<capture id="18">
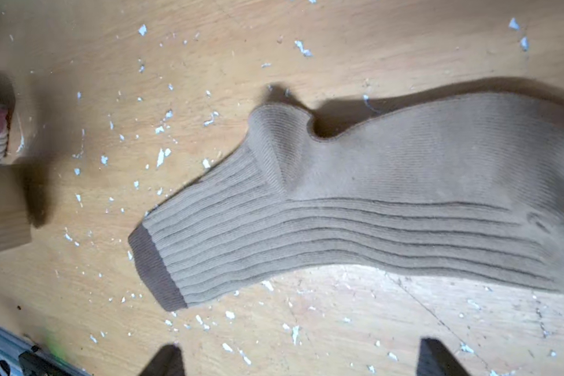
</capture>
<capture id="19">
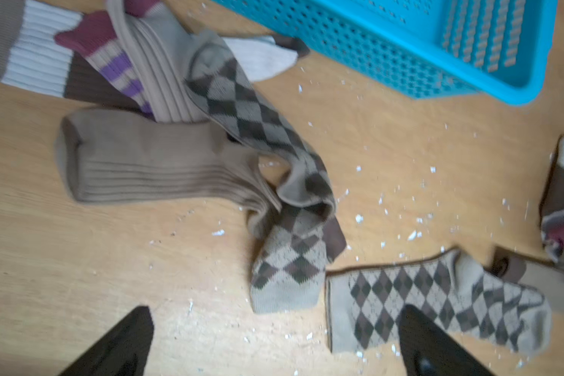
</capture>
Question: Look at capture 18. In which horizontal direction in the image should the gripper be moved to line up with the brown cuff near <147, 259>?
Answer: left

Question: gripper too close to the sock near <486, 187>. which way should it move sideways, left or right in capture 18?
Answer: left

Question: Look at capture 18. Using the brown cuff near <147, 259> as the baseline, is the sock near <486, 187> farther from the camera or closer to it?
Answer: closer

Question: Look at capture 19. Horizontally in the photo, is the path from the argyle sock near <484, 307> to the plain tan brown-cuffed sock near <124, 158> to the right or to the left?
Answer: left

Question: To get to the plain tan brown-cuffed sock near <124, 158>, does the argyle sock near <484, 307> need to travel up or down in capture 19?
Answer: up

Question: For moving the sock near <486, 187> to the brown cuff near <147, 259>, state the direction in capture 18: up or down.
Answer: down

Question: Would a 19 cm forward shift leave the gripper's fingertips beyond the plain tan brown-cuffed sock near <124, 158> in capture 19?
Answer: yes

